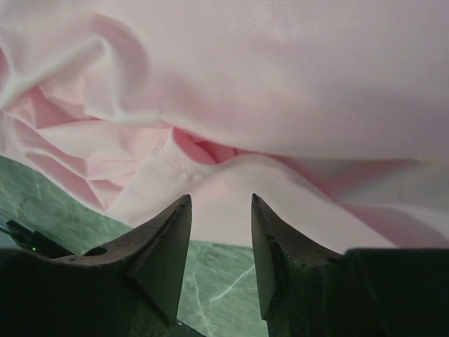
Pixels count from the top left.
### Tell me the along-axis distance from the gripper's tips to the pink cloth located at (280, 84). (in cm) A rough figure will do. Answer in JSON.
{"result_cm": 4}

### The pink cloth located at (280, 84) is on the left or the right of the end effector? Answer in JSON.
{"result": "right"}

